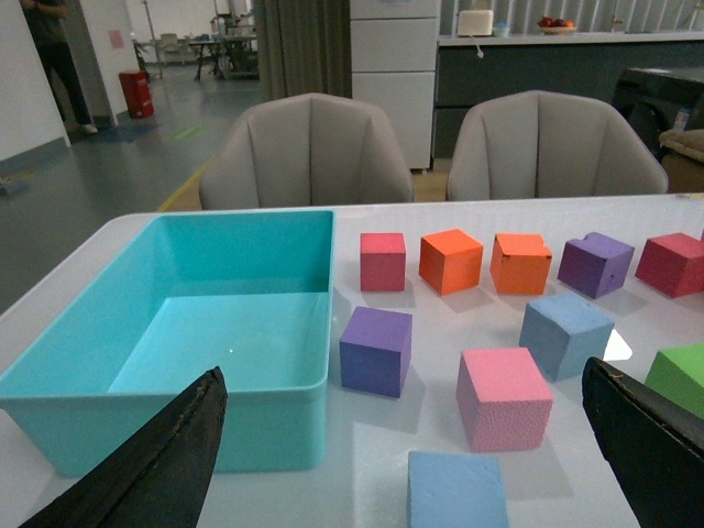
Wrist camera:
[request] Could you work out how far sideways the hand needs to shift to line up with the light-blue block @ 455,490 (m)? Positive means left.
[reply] -0.057
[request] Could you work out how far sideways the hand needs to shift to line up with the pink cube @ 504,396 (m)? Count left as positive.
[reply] -0.111
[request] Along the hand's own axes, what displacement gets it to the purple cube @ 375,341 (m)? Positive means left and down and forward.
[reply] (-0.014, +0.187, +0.237)
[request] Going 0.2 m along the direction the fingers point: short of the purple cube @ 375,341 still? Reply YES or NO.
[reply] YES
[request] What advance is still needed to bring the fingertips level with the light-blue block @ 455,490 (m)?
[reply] 0.092
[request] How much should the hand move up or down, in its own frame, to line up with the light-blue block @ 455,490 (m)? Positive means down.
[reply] +0.189
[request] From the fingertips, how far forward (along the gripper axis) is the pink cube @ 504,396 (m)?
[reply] 0.169
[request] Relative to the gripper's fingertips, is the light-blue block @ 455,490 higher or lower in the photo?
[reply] lower
